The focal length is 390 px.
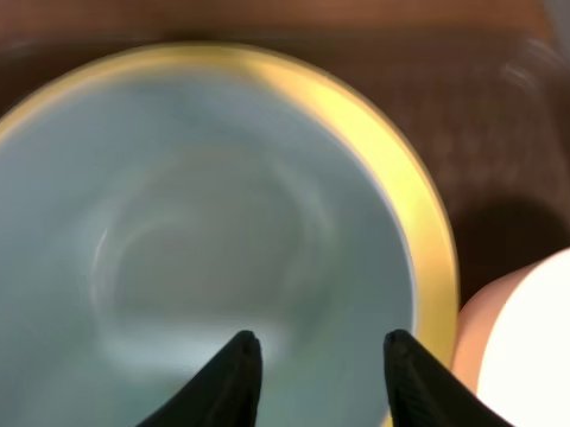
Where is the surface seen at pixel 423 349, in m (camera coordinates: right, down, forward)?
(0.029, 0.028, 0.077)

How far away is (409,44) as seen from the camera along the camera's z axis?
0.197 m

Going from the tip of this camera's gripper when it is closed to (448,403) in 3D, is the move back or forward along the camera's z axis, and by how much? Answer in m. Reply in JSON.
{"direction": "back", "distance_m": 0.038}

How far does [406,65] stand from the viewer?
7.67 inches

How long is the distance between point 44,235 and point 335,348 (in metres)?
0.120

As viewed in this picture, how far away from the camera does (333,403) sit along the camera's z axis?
154mm

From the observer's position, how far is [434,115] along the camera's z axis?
192 millimetres

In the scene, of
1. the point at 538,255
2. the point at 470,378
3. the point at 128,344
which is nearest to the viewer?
the point at 470,378

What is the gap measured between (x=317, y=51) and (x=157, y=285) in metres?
0.131

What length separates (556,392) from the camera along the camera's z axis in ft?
0.550

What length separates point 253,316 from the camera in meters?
0.161

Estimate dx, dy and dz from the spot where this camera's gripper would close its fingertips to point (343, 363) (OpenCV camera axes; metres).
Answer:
(0.017, 0.029, 0.064)

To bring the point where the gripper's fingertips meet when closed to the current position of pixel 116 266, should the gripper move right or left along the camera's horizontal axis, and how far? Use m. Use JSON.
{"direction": "left", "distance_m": 0.073}

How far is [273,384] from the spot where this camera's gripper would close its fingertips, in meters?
0.071

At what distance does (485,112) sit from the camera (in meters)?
0.197

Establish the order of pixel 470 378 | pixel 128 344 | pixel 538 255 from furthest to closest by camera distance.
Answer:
pixel 538 255
pixel 128 344
pixel 470 378

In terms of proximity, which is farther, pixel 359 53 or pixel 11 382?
pixel 359 53

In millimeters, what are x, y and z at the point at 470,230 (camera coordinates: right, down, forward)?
(92, 9, 182)

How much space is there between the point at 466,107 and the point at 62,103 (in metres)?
0.184

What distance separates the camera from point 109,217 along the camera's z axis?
158 millimetres

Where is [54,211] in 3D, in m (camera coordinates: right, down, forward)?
(-0.084, -0.001, 0.149)

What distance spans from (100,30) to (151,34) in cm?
2.1

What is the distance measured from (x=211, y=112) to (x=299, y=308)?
91mm

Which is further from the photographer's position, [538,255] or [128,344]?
[538,255]

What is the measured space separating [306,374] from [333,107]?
0.368 feet

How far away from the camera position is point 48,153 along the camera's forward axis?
5.74 inches

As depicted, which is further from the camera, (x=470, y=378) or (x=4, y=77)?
(x=4, y=77)
